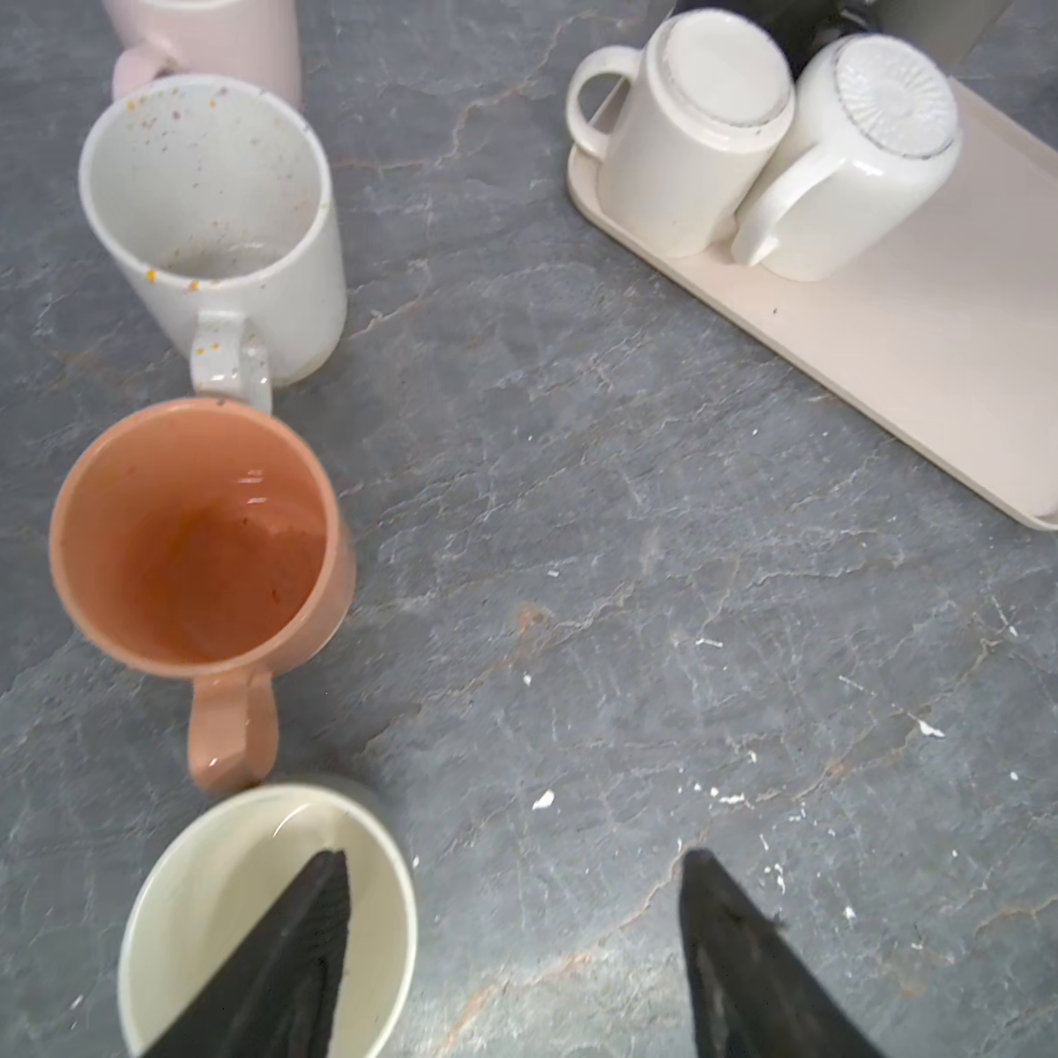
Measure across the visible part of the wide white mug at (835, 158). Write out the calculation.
Real size ~ 7.9 cm
Edges: (786, 136), (927, 199)
Size in the image = sqrt((927 - 786)**2 + (199 - 136)**2) = 154 px
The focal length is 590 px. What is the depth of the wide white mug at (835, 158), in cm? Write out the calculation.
Depth = focal length * real size / size in the image = 590 * 7.9 / 154 = 30.3 cm
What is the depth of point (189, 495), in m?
0.251
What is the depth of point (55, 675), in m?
0.265
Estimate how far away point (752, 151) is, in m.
0.298
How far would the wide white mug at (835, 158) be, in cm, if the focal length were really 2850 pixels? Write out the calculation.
Depth = focal length * real size / size in the image = 2850 * 7.9 / 154 = 146.2 cm
